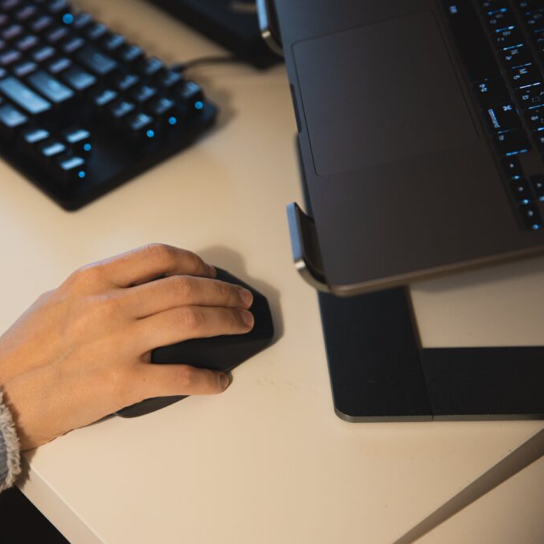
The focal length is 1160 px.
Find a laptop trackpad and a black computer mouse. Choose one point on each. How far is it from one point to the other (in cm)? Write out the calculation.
Laptop trackpad: at (380, 95), depth ≈ 72.6 cm
Black computer mouse: at (213, 348), depth ≈ 73.1 cm
Gap across the image ≈ 19.0 cm
Depth gap = 73.1 − 72.6 = 0.5 cm
Straight-line distance = √(gap across the image² + depth gap²) = √(19.0² + 0.5²) = 19.0 cm
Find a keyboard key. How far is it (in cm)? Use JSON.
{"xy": [24, 96], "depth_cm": 87.6}
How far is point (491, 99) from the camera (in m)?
0.702
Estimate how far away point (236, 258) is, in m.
0.810
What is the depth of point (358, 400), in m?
0.723
